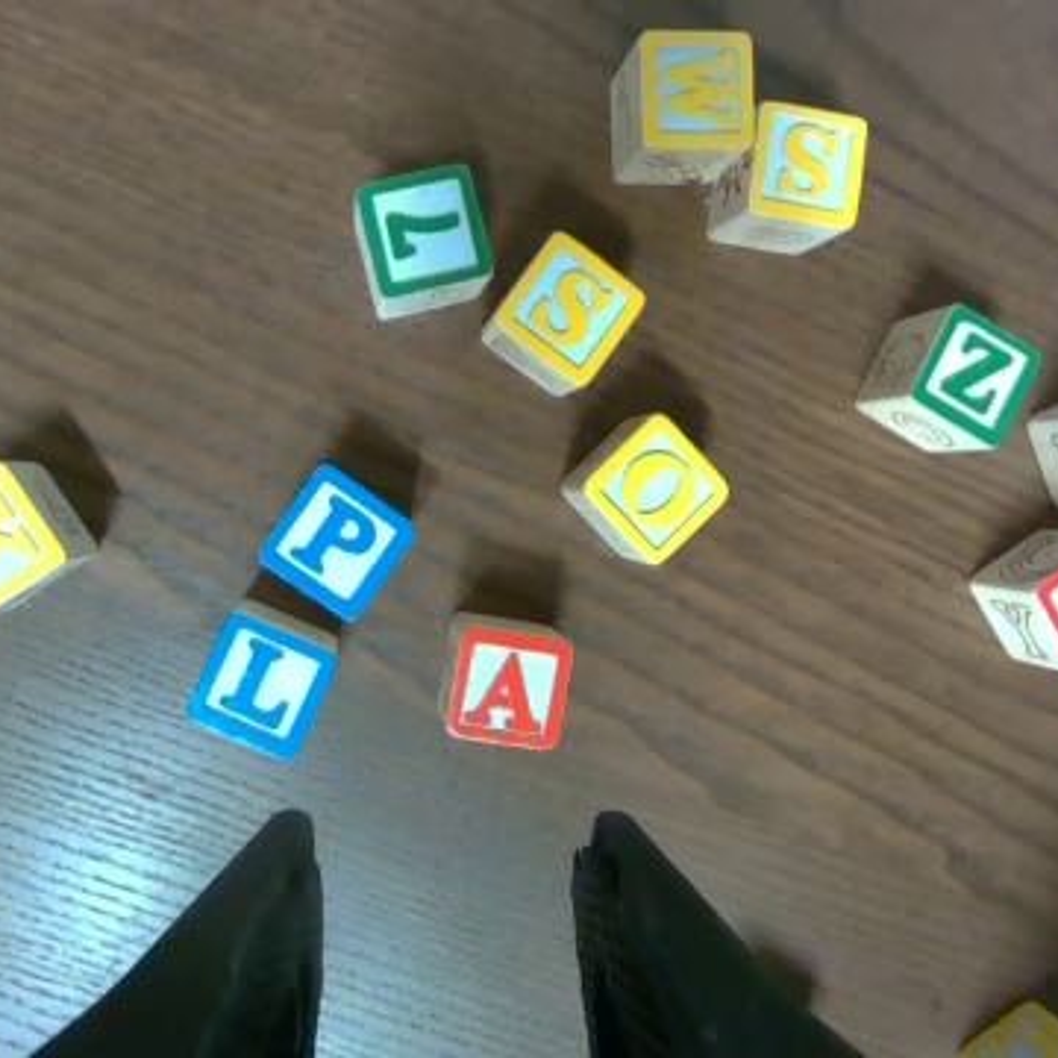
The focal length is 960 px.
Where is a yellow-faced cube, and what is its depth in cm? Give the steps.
Location: (648, 489)
Endpoints: (601, 532), (694, 447)
Span in pixels = √((694 − 601)² + (532 − 447)²) = 126 px
Physical span ≈ 3.3 cm
Distance = focal length × physical span ÷ span in pixels = 960 × 3.3 ÷ 126 = 25.1 cm
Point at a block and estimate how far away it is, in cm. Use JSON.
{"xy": [1, 539], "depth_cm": 23.4}
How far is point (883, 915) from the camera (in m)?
0.29
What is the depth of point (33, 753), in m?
0.27
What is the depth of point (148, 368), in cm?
26.5
